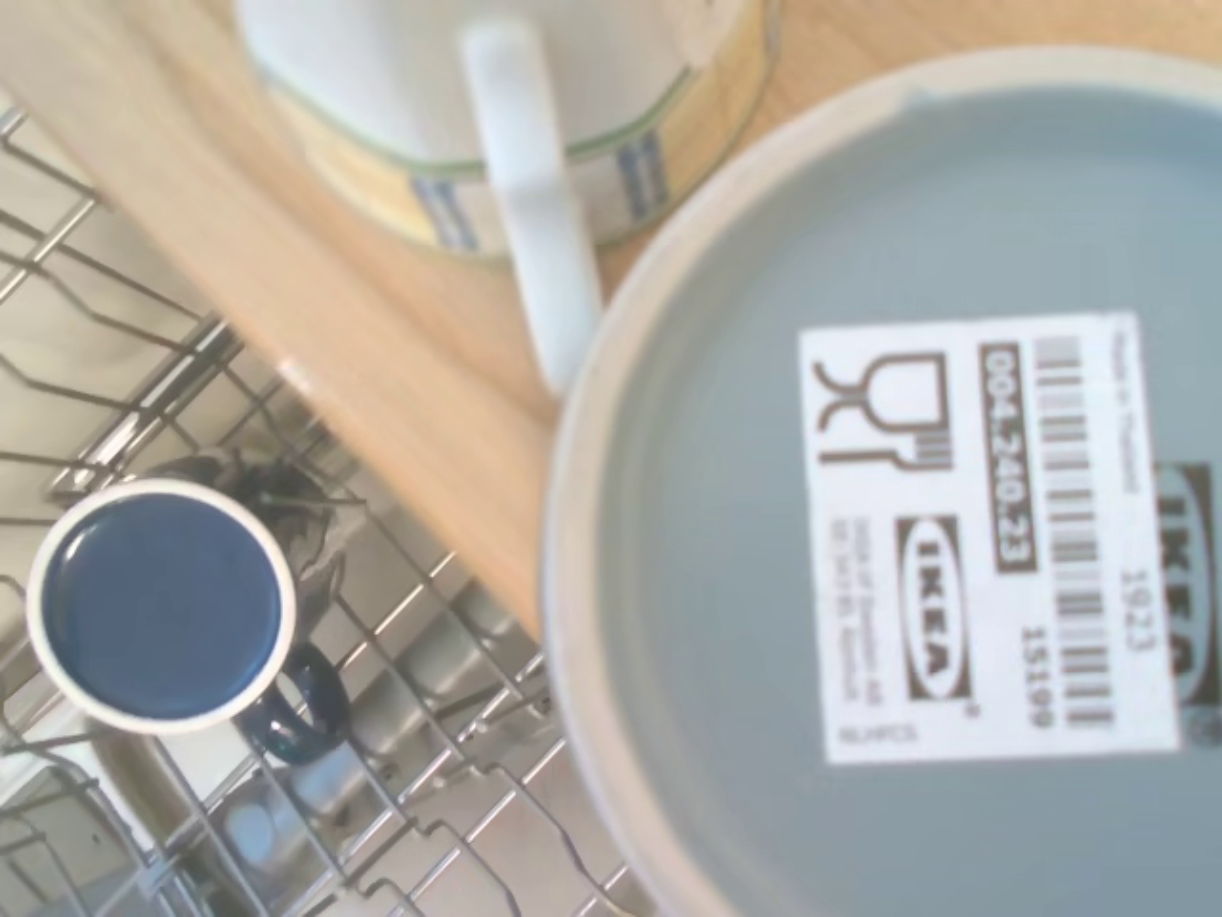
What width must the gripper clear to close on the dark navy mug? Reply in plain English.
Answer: The dark navy mug has a width of 85 mm.
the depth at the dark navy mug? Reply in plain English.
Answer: The distance from the camera to the dark navy mug is 376 mm.
